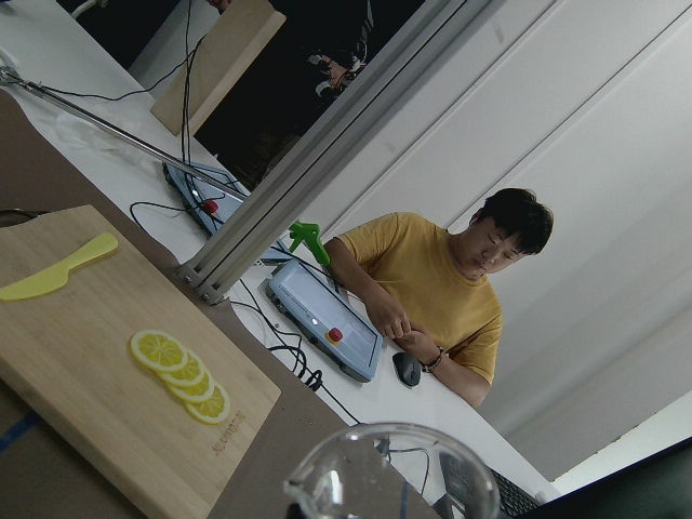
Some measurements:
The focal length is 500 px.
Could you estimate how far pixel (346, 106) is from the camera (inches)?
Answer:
Depth: 22.3 in.
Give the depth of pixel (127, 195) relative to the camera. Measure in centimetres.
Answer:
It's roughly 90.1 cm from the lens.
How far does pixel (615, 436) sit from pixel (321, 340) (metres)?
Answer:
Best guess: 1.607 m.
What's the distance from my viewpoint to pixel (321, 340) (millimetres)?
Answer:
Pixel (321, 340) sits about 999 mm away.
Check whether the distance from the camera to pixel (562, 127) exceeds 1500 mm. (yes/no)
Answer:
yes
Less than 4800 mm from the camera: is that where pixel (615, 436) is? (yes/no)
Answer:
yes
